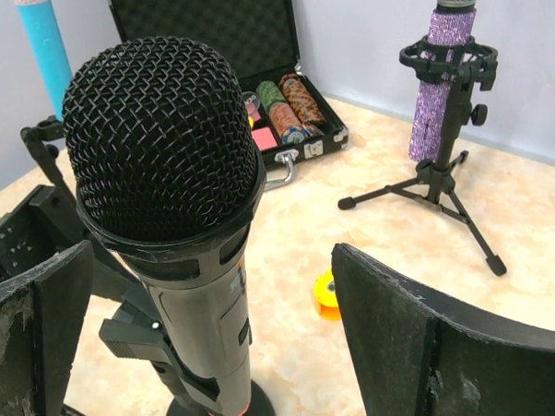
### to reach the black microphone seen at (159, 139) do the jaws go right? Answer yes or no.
No

